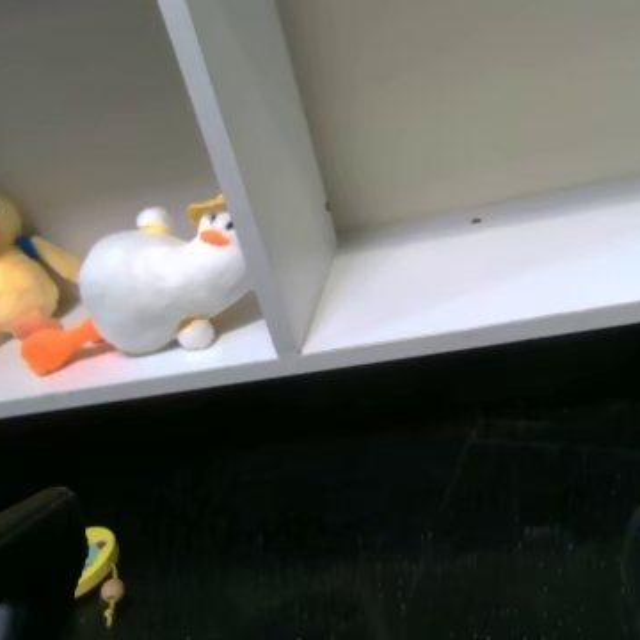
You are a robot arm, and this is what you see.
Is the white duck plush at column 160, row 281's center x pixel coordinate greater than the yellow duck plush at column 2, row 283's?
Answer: Yes.
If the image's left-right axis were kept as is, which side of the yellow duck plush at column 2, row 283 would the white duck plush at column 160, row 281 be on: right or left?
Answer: Right.
